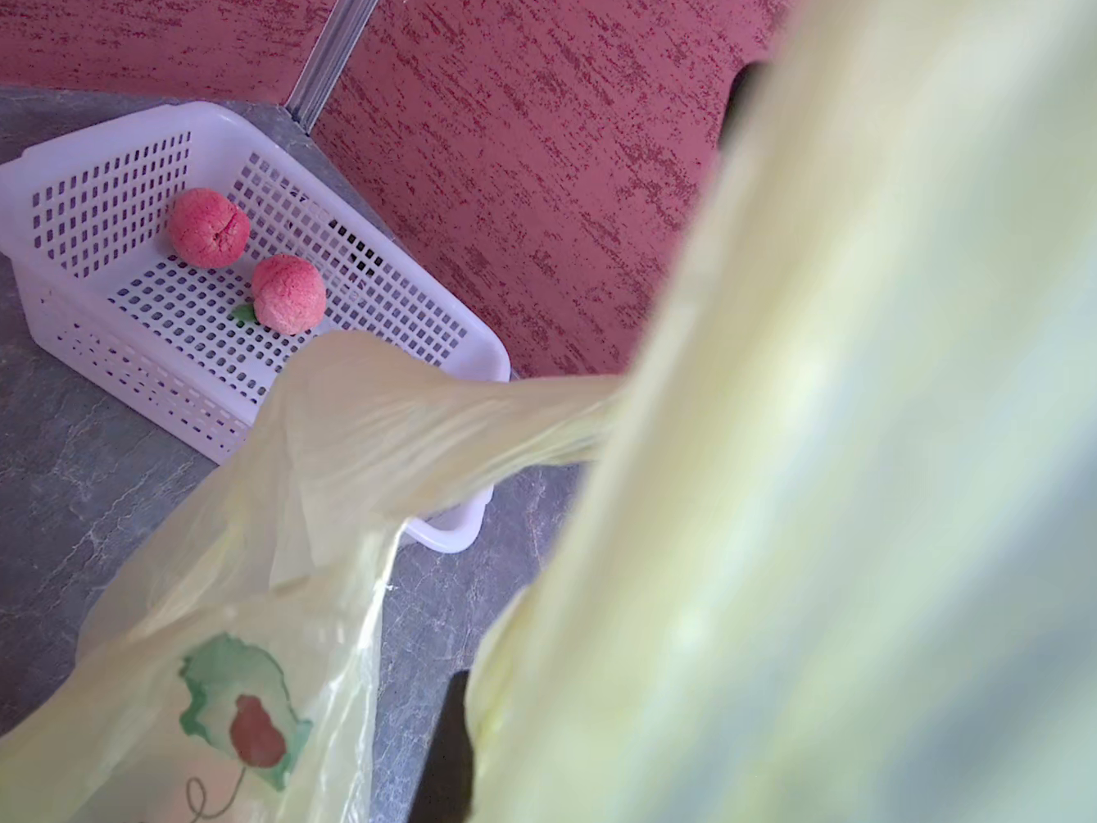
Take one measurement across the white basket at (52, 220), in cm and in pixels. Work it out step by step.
Real size ≈ 24.8 cm
Edges: (132, 407), (322, 182)
Apparent size = sqrt((322 - 132)^2 + (407 - 182)^2) = 294 px
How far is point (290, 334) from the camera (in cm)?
52.2
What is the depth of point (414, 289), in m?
0.544
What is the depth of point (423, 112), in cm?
78.1
